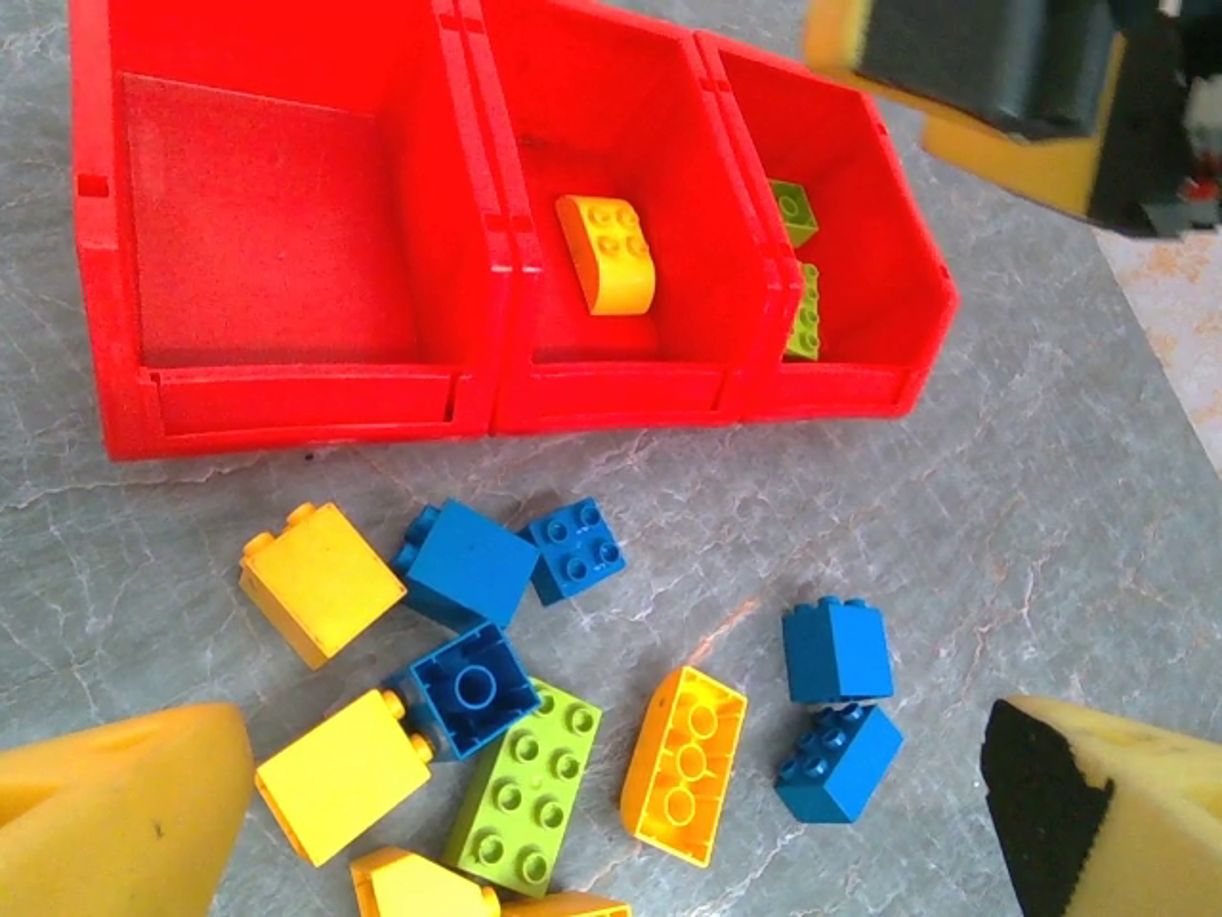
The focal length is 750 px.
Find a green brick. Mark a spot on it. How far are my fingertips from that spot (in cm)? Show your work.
Where the fingertips would meet: pixel (611, 738), depth ≈ 9.4 cm
Green brick: pixel (526, 788), depth ≈ 24.9 cm
Ahead = object depth - fingertip depth = 24.9 - 9.4 = 15.5 cm
Right of the fingertips ≈ -2.6 cm
Down from the fingertips ≈ 7.4 cm
Total distance = √(ahead² + right² + down²) = √(15.5² + (-2.6)² + 7.4²) = 17.4 cm
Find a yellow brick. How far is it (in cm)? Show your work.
Position in the image: (686, 755)
Opposite edges: (660, 849), (704, 673)
Size in the image = √((704 - 660)² + (849 - 673)²) = 181 px
Real size ≈ 6.4 cm
Distance from the camera = focal length × real size / size in the image = 750 × 6.4 / 181 = 26.5 cm
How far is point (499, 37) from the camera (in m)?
0.315
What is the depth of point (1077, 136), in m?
0.155
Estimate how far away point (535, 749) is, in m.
0.255
